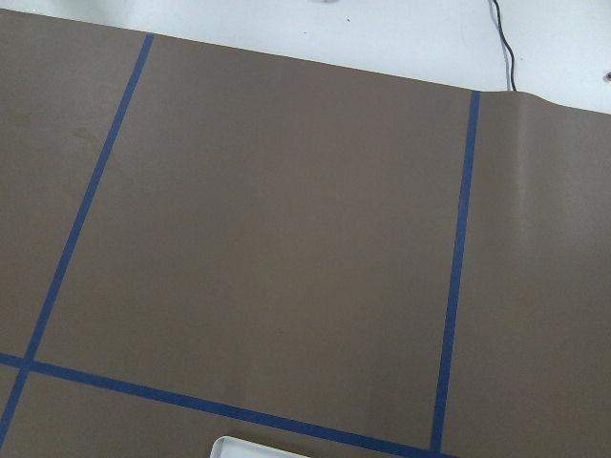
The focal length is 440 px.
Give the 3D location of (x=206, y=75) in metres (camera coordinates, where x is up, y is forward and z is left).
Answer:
(0.185, 0.528, 0.118)

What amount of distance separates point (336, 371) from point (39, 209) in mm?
359

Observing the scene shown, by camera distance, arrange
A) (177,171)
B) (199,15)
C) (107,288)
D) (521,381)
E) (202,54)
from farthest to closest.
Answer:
(199,15), (202,54), (177,171), (107,288), (521,381)

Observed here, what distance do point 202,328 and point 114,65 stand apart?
13.20 inches

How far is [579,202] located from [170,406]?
1.546 feet

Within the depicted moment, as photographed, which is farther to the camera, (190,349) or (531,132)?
(531,132)

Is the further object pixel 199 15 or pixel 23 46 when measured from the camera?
pixel 199 15

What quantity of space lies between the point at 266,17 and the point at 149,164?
319 millimetres

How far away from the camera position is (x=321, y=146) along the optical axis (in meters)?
0.500

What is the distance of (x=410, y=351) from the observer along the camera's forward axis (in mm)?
435

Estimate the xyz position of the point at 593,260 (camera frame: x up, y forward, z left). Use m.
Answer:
(-0.030, 0.460, -0.299)

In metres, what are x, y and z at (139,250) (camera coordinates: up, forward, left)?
(-0.020, 0.466, 0.174)

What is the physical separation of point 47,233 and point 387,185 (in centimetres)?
36.8

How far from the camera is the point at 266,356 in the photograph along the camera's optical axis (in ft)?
1.426

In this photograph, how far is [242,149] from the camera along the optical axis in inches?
19.67

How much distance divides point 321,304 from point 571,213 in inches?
11.27

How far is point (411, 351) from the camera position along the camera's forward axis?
0.435 metres

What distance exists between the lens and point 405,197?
0.482m

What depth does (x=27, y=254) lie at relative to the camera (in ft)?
1.525

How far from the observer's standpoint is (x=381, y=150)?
0.499 m

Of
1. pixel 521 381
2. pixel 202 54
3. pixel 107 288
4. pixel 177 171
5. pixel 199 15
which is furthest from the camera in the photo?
pixel 199 15

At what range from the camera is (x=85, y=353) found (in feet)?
1.430

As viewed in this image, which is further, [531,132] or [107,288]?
[531,132]
